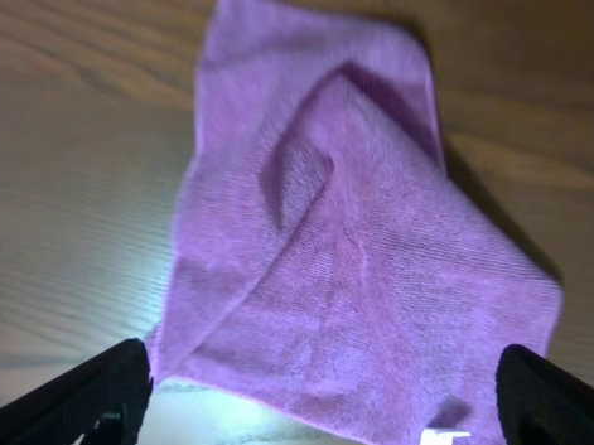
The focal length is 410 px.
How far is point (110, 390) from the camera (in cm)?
7.9
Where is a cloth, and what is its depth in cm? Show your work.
Position in the image: (355, 296)
Opposite edges: (179, 197), (533, 265)
Apparent span = √((533 − 179)² + (265 − 197)²) = 360 px
Actual span ≈ 20.6 cm
Depth = focal length × actual span / apparent span = 410 × 20.6 / 360 = 23.5 cm
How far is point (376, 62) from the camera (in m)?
0.221
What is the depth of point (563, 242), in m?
0.243
